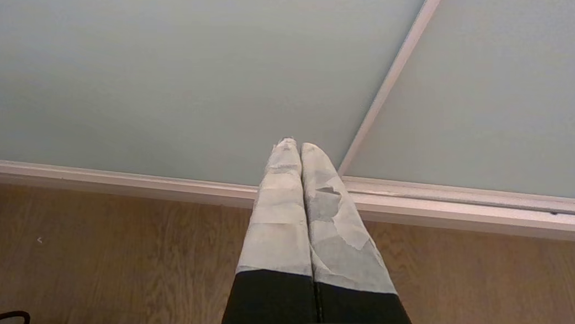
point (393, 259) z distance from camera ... 76.3 centimetres
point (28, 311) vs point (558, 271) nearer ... point (28, 311)
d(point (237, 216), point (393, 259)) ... 34.3 centimetres
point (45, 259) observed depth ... 61.9 centimetres
